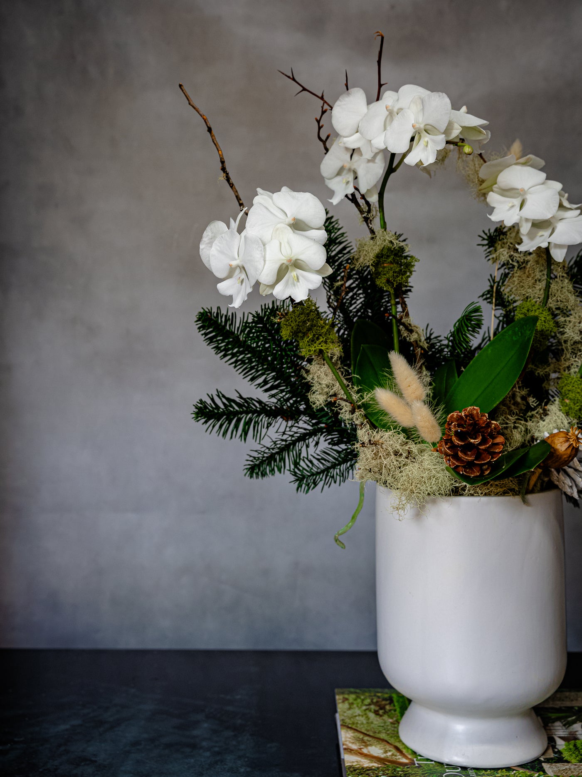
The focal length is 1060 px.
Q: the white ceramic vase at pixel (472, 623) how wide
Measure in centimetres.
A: Somewhere near 14.3 centimetres.
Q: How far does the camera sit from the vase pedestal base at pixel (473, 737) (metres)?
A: I'd say 0.840 metres.
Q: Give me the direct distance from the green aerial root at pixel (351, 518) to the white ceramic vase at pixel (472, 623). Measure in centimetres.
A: Roughly 14.2 centimetres.
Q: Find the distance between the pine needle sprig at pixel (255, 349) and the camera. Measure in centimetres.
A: Close to 86.2 centimetres.
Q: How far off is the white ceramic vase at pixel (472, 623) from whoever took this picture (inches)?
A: The camera is 31.8 inches from the white ceramic vase at pixel (472, 623).
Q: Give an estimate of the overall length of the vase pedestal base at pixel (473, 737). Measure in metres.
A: close to 0.118 metres
